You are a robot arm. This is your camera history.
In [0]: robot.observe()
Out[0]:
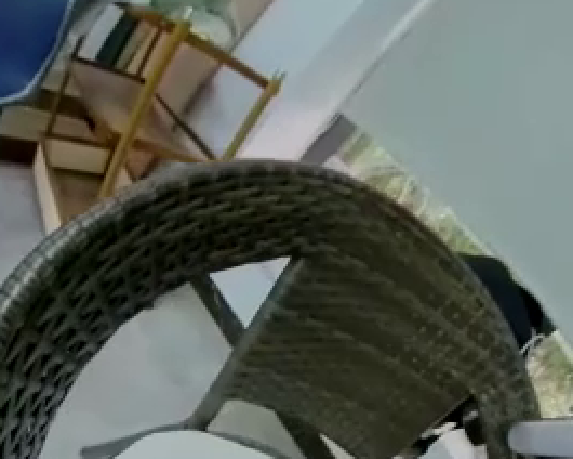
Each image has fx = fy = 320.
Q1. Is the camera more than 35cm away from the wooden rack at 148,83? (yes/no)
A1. yes

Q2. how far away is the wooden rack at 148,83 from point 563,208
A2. approx. 95.3cm

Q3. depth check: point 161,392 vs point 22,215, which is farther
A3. point 22,215

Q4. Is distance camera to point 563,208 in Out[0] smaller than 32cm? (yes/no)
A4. no

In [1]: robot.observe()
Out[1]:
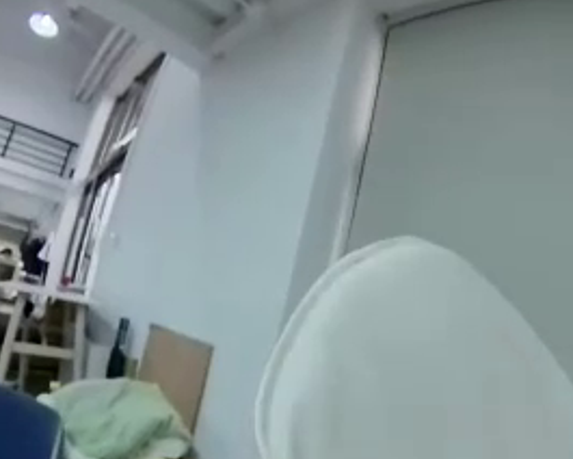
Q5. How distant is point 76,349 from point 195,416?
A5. approx. 91.8cm

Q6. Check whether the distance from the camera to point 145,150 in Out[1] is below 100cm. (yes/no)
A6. no

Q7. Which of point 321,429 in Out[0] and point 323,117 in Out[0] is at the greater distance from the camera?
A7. point 323,117 in Out[0]

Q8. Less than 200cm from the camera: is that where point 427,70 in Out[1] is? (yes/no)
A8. yes

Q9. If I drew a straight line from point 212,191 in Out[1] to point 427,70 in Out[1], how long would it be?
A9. approx. 103.3cm

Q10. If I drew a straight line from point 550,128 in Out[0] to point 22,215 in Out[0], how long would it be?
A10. approx. 148.6cm

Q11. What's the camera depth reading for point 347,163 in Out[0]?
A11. approx. 124.0cm

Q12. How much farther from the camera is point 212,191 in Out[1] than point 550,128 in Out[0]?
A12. 81.0cm

